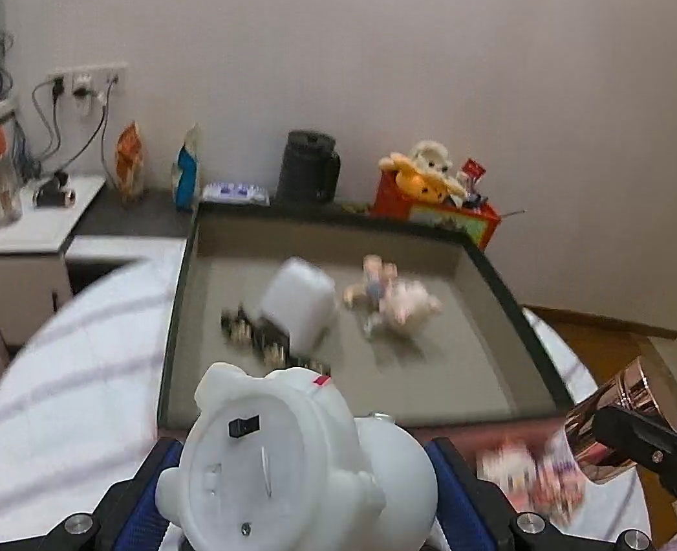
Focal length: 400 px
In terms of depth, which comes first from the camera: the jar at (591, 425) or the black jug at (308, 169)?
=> the jar
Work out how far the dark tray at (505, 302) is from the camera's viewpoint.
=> It's 342 millimetres away.
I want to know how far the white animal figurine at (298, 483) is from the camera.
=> Depth: 68 millimetres.
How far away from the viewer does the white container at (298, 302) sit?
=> The depth is 277 millimetres.
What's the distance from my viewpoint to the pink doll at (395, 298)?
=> About 310 millimetres from the camera.
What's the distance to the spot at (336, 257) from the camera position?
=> Maybe 398 millimetres.
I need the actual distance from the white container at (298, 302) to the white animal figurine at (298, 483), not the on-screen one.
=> Somewhere around 211 millimetres.
